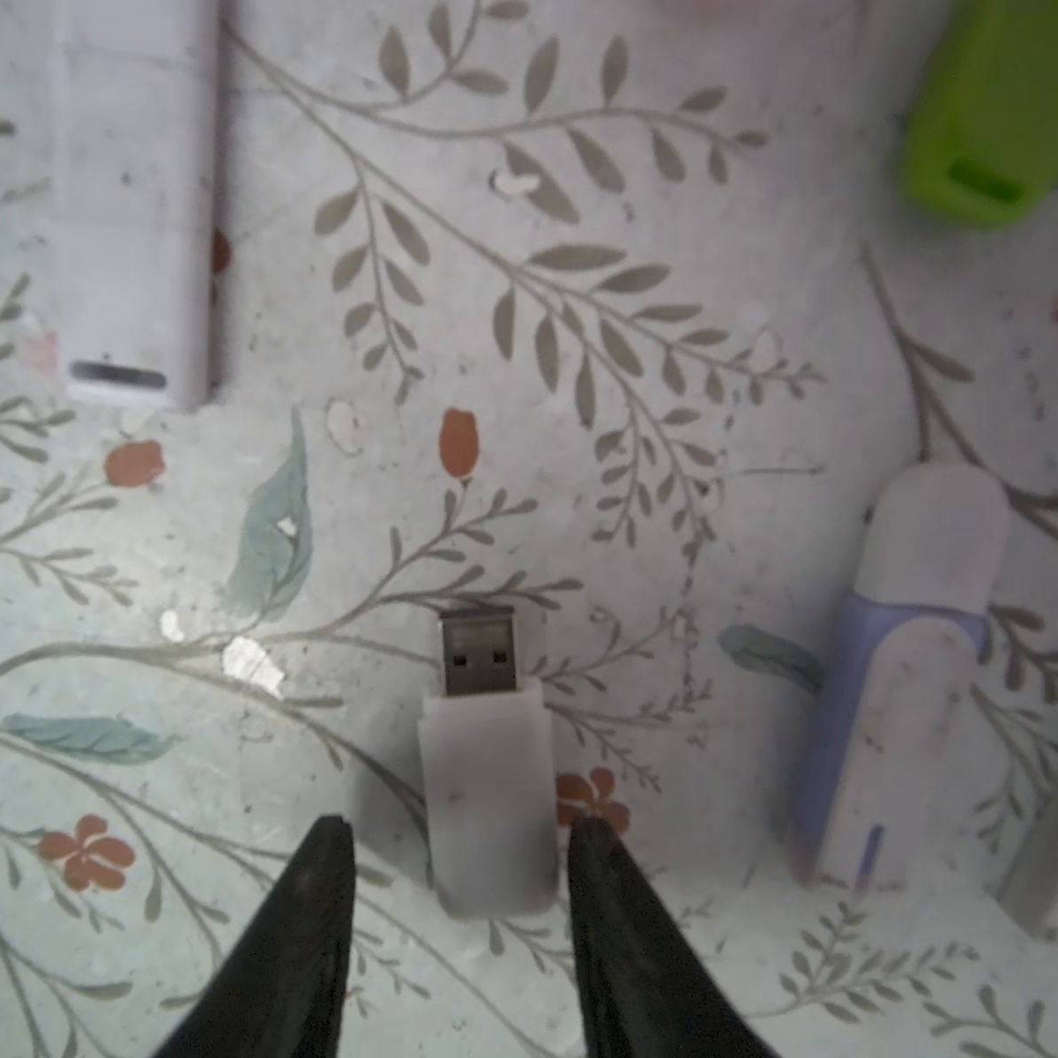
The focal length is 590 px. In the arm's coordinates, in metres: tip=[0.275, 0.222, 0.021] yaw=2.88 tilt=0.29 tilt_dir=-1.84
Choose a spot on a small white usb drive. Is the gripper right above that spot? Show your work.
Small white usb drive: pixel (487, 789)
Where the gripper would land: (464, 852)
Offset right in the picture ≈ 0.004 m
Offset up in the picture ≈ 0.011 m
Picture right, in the arm's axes = (cos(yaw), sin(yaw)) = (cos(2.88), sin(2.88)) = (-0.966, 0.259)
Picture up, in the arm's axes = (-sin(yaw), cos(yaw)) = (-0.259, -0.966)
Move = offset right · picture right + offset up · picture up = 0.004 · (-0.966, 0.259) + 0.011 · (-0.259, -0.966) = (-0.007, -0.010) m
New position = tip + move = (0.275, 0.222) + (-0.007, -0.010) = (0.268, 0.212) m
Distance to move = √((-0.007)² + (-0.010)²) = 0.012 m
Lined up (within 0.02 m)? 0.012 < 0.02, so yes
